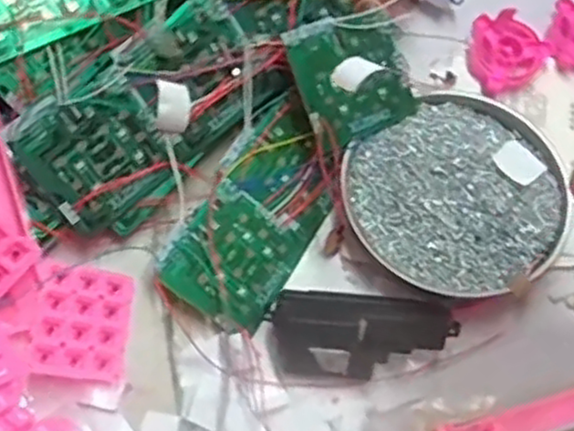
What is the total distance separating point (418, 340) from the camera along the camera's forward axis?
40.4 centimetres

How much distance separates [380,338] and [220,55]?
185 millimetres

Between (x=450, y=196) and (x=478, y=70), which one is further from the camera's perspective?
(x=478, y=70)

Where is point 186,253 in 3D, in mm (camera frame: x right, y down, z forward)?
(-56, 21, 407)

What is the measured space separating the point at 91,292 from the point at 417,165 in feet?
0.677

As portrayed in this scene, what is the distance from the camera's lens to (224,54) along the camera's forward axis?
419mm

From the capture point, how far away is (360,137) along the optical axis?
0.445 m

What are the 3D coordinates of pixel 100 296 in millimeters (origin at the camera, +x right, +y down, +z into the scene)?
(-101, 44, 396)

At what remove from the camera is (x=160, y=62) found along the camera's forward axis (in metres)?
0.407

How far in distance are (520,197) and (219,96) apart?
0.191m

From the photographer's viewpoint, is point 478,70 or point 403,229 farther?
point 478,70

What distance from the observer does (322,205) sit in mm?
449

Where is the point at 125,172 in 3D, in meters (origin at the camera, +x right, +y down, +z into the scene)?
(-0.090, -0.024, 0.405)

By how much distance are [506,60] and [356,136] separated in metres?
0.128

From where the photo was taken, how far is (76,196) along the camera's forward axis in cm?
39.5

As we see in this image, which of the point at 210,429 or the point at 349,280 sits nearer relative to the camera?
the point at 210,429

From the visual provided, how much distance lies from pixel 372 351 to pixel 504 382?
0.300ft

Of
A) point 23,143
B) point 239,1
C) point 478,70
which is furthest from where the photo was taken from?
point 478,70

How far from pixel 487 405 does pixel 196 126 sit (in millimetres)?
224

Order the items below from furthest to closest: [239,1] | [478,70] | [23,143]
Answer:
[478,70] > [239,1] > [23,143]

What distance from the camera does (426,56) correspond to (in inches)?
19.75

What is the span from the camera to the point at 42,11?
1.300ft

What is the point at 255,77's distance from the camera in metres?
0.435
